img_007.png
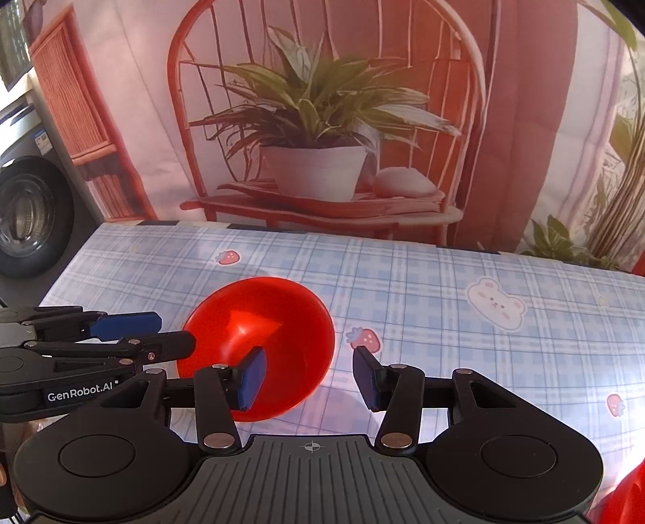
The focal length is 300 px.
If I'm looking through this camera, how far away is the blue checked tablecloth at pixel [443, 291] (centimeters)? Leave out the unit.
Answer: 27.9
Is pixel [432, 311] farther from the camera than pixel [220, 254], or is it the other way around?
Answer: pixel [220, 254]
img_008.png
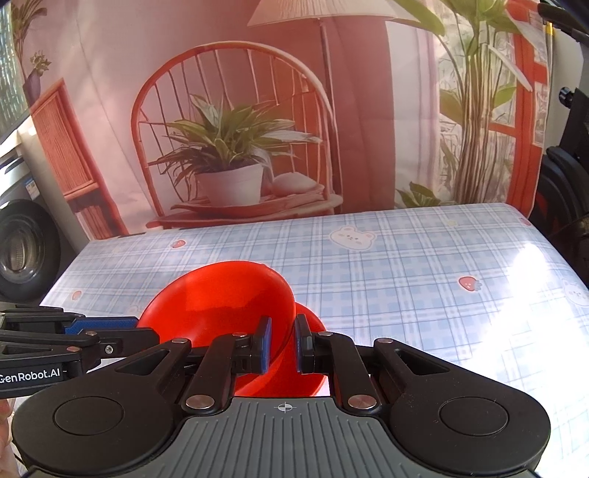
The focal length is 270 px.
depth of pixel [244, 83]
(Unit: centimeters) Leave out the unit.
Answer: 41.6
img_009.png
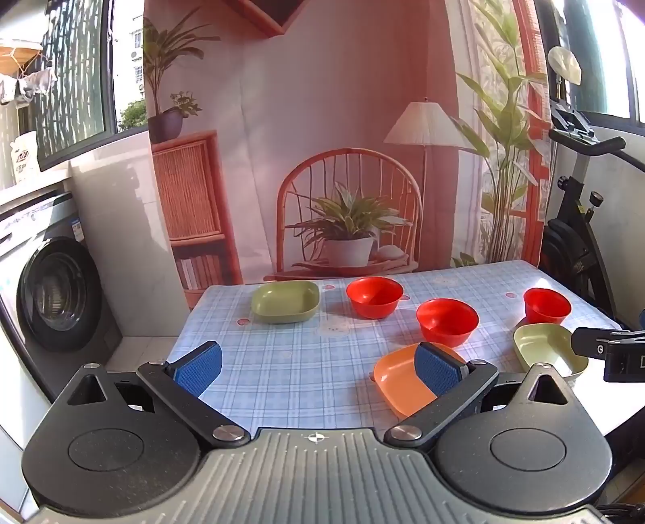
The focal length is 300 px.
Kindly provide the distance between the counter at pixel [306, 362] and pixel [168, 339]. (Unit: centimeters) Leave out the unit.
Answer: 117.8
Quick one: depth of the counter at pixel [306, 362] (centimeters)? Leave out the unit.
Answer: 51.7
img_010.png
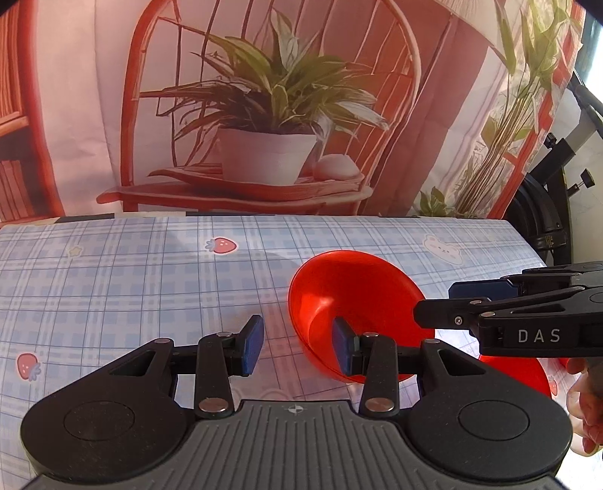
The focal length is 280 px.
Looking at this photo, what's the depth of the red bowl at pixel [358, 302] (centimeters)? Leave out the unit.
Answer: 23.6
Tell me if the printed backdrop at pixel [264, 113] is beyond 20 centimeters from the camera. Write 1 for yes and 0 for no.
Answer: 1
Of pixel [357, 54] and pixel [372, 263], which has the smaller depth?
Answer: pixel [372, 263]
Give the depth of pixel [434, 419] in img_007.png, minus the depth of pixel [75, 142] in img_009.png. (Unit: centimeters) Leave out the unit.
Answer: -96.1
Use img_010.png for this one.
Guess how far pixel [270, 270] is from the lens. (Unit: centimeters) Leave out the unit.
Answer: 27.7
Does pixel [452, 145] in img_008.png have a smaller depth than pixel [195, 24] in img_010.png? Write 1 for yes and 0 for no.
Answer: 0
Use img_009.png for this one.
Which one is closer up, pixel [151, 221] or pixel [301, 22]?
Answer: pixel [301, 22]
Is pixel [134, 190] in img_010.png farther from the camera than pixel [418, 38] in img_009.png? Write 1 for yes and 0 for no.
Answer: 0
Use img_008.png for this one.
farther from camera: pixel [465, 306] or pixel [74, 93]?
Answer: pixel [74, 93]
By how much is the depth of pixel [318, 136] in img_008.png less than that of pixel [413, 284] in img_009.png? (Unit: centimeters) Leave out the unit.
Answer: 25.5
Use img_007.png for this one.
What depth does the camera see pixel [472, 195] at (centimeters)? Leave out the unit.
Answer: 38.2
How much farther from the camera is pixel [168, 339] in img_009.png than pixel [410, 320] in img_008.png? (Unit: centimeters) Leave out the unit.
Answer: 114.2
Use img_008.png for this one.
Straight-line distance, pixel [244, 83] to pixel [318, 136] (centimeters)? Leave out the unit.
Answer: 17.2
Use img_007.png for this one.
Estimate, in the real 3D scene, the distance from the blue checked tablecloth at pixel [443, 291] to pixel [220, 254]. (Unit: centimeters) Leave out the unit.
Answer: 25.6
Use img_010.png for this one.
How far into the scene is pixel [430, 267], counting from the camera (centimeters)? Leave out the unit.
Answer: 33.3
